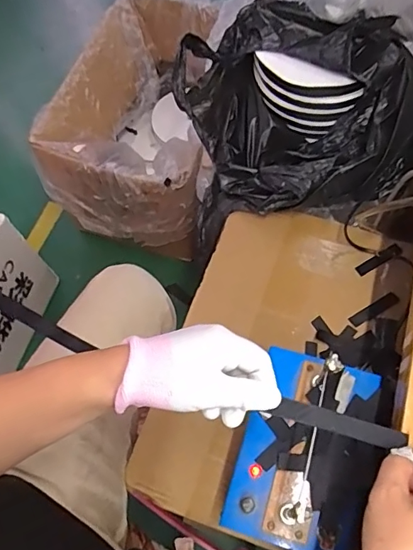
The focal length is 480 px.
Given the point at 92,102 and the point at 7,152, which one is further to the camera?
the point at 7,152

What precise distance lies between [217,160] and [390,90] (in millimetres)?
265

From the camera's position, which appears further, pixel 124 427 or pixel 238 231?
pixel 238 231

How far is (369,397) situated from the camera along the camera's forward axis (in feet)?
1.496

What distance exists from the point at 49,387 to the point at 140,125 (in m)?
1.055

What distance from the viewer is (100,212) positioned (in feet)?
3.503

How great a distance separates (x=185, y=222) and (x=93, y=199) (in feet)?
0.652

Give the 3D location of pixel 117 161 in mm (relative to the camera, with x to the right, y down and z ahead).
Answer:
(-172, -221, 962)

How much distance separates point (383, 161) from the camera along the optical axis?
638 mm

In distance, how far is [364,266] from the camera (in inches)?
25.68

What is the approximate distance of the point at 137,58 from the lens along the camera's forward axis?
120.6 cm

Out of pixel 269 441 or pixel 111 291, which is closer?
pixel 269 441

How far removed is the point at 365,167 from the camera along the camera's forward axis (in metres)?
0.633

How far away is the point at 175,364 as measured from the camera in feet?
1.135

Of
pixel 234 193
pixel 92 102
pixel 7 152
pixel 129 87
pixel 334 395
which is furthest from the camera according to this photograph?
pixel 7 152

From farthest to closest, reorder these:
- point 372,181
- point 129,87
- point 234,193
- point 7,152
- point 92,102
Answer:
1. point 7,152
2. point 129,87
3. point 92,102
4. point 234,193
5. point 372,181

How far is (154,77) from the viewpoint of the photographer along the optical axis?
1.243 metres

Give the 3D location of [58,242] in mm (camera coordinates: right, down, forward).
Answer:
(-396, -87, 1320)

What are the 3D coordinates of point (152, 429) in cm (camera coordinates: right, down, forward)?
(-6.7, 19.2, 59.3)

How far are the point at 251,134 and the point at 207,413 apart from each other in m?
0.498

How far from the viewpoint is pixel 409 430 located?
0.360 m

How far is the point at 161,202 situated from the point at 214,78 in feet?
0.883

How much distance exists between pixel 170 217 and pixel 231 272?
1.222ft
